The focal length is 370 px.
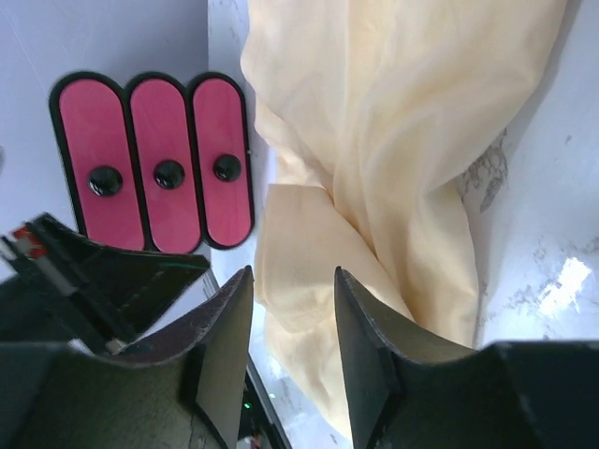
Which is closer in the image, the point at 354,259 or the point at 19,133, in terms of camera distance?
the point at 354,259

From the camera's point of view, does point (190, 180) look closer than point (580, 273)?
No

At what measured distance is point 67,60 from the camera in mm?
472

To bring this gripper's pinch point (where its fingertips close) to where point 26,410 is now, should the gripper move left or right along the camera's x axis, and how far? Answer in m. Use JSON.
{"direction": "left", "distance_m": 0.021}

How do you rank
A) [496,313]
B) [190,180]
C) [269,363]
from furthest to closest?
[269,363], [190,180], [496,313]

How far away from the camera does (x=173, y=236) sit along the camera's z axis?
1.288 ft

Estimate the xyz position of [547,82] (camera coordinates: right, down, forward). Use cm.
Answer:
(9.2, -5.2, 13.3)

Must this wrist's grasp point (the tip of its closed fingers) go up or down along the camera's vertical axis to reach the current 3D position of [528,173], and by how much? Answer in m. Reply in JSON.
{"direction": "up", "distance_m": 0.041}

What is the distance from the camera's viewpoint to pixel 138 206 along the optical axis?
1.205ft

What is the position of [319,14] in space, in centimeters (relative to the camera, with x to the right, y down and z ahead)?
(1.4, -13.1, 22.6)

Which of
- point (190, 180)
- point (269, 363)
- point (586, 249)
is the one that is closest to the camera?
point (586, 249)

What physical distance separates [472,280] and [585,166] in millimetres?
64

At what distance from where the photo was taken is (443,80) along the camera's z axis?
0.537ft

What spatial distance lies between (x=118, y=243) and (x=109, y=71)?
0.276 meters

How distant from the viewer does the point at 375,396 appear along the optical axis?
70 mm

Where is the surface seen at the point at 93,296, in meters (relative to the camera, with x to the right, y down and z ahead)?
(-0.128, 0.044, 0.227)

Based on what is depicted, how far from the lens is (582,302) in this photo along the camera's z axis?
0.135 meters

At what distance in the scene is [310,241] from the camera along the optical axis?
228 millimetres

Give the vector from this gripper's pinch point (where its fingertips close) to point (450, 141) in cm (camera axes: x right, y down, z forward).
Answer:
(6.9, -5.8, 1.1)

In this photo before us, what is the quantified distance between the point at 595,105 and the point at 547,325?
8.5cm

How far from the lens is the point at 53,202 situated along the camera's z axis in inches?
22.27

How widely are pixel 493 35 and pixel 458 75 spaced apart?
0.020 m

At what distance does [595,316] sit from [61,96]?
0.396 metres

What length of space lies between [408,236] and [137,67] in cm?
48.6

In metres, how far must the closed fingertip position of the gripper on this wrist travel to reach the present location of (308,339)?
0.163

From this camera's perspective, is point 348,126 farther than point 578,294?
Yes

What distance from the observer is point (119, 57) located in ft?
1.623
